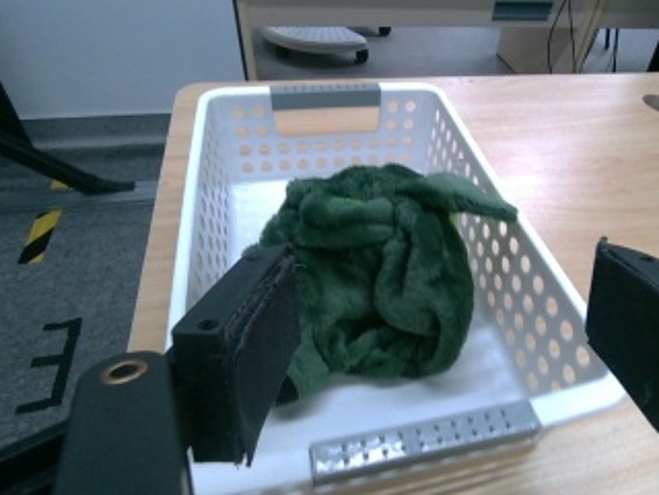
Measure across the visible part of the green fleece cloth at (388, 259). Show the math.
Real size ≈ 11.5 cm
Edge pixels: (371, 168), (410, 377)
Size in the image = √((410 − 371)² + (377 − 168)²) = 213 px
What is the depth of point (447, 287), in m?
0.22
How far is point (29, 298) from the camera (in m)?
0.99
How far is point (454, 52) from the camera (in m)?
2.02
